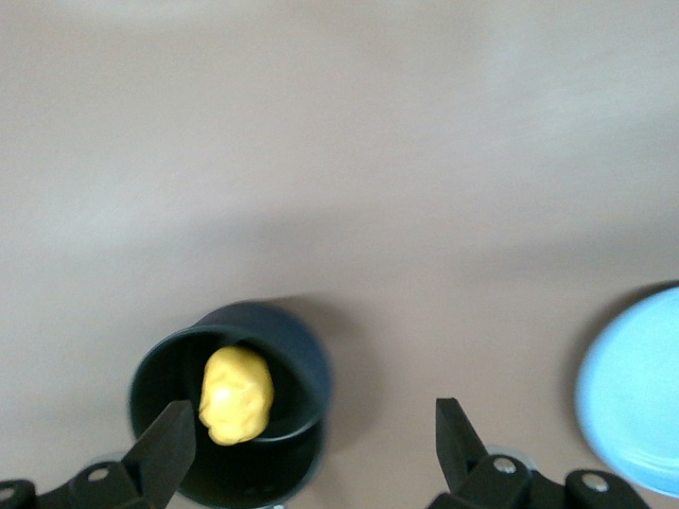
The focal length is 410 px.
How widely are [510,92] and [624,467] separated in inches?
13.78

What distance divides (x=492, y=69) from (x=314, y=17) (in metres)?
0.155

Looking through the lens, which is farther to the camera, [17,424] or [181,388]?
[17,424]

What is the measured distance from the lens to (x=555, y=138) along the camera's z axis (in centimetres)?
33.9

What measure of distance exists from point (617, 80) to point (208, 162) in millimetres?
353

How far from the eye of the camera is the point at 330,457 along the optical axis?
42.6 centimetres

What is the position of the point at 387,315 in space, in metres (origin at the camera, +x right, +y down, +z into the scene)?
(0.043, 0.056, 0.388)

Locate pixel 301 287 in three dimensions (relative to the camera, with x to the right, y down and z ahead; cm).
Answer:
(-3.8, 3.0, 39.2)

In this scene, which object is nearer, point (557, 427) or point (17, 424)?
point (557, 427)

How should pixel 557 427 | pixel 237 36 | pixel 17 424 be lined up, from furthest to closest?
pixel 17 424 > pixel 557 427 > pixel 237 36

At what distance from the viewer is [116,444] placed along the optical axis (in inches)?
17.99

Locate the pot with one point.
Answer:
(277,361)

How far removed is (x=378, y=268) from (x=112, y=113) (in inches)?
11.32

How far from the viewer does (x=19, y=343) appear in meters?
0.446

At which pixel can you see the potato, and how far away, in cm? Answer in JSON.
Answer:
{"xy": [237, 395], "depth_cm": 35.5}

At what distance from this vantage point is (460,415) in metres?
0.133

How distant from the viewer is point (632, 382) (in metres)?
0.360

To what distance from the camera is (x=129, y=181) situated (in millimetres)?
393

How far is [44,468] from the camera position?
47.7 centimetres
